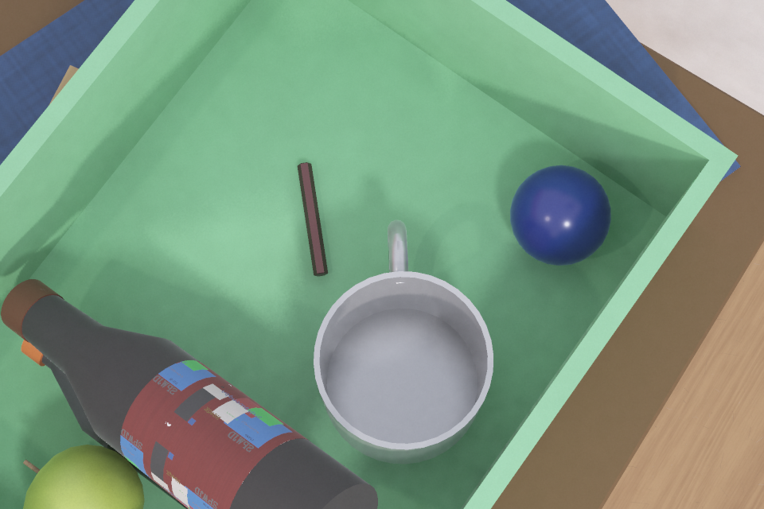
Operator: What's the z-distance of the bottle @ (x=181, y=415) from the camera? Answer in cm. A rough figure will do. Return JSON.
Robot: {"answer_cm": 68}
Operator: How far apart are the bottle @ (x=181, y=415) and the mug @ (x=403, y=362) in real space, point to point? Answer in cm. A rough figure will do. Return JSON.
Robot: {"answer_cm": 18}
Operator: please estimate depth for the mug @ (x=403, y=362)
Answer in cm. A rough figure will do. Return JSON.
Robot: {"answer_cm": 82}
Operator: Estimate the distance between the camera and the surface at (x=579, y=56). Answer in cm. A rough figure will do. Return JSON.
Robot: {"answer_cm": 74}
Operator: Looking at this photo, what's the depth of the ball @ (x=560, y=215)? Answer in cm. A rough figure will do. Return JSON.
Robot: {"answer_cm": 79}
